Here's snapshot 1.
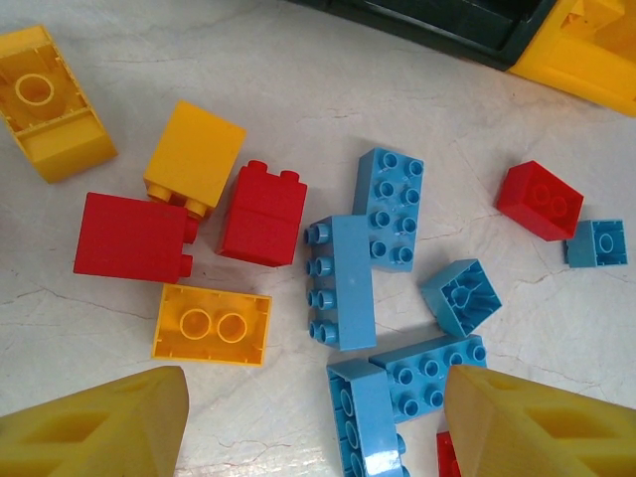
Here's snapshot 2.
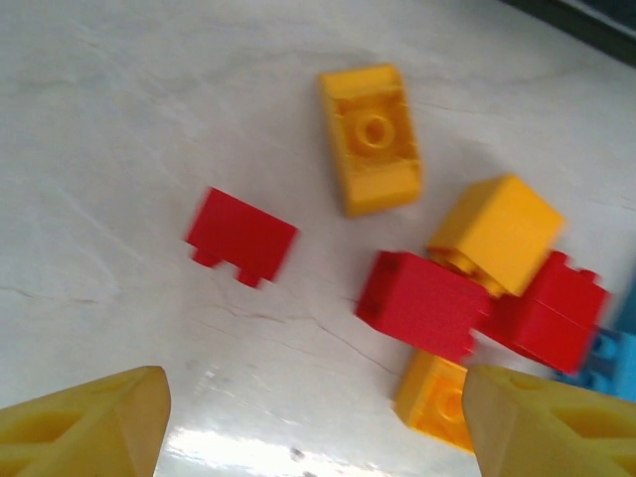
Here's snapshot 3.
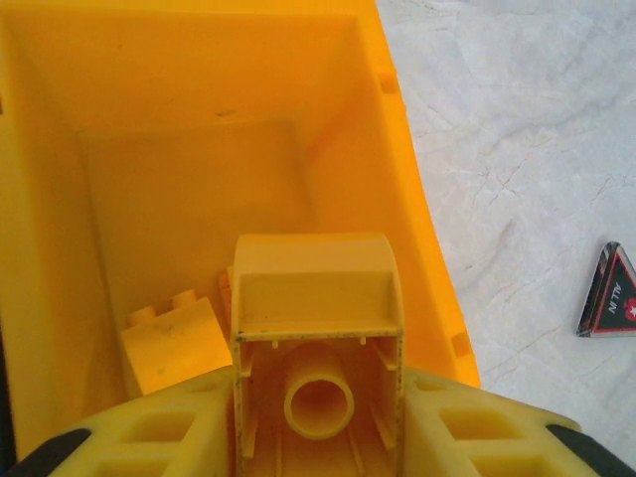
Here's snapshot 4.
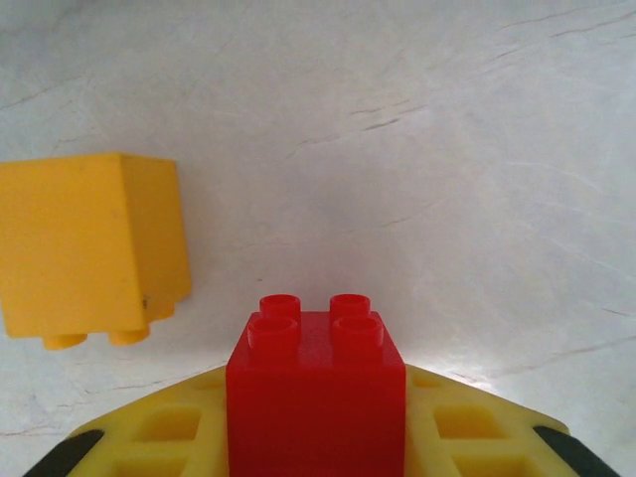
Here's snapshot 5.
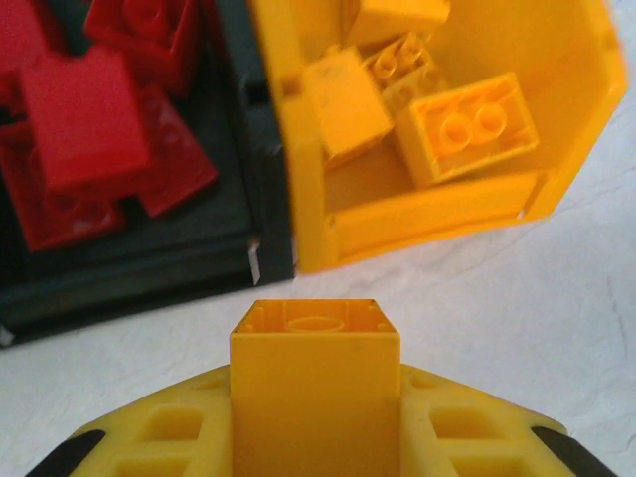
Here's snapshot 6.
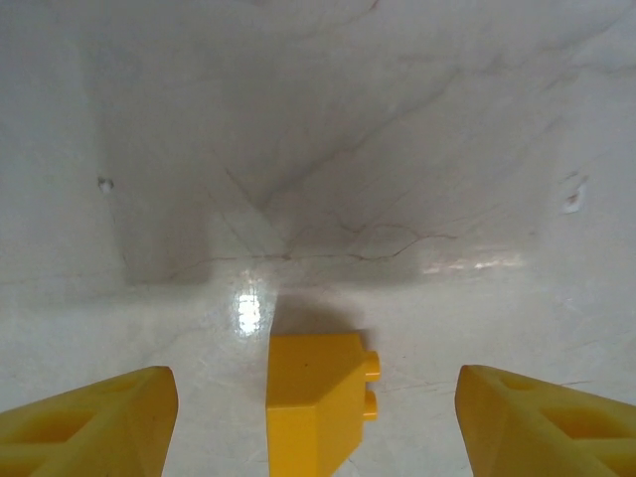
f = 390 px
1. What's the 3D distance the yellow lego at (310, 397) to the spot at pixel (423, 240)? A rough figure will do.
approximately 6 cm
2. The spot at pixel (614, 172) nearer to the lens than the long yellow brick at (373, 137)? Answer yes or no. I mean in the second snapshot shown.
no
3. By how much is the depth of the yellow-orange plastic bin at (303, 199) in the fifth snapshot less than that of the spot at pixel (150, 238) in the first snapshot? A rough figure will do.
3 cm
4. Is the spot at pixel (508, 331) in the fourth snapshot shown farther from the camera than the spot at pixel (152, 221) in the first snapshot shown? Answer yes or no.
no
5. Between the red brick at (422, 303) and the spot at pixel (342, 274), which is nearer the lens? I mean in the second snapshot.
the red brick at (422, 303)
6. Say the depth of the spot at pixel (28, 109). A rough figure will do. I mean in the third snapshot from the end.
approximately 11 cm
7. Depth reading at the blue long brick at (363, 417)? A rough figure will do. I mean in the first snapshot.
approximately 18 cm
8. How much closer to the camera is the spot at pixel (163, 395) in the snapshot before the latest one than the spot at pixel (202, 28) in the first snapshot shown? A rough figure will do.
13 cm
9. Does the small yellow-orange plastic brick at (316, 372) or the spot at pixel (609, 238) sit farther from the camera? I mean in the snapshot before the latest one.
the spot at pixel (609, 238)
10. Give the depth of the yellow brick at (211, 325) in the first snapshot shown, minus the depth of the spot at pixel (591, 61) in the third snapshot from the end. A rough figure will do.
7 cm
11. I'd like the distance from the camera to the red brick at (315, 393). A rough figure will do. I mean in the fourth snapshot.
approximately 6 cm
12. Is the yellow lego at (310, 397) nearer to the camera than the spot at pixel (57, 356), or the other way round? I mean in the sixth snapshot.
the yellow lego at (310, 397)
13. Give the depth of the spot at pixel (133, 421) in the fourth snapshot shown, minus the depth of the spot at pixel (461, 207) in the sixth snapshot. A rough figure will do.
-5 cm
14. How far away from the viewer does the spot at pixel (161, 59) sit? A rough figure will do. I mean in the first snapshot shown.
approximately 20 cm
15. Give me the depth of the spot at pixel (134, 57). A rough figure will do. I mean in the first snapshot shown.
approximately 19 cm
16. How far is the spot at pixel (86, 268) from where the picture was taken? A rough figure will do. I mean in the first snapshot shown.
approximately 15 cm
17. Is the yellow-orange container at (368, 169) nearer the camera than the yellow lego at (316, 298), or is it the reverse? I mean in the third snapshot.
the yellow lego
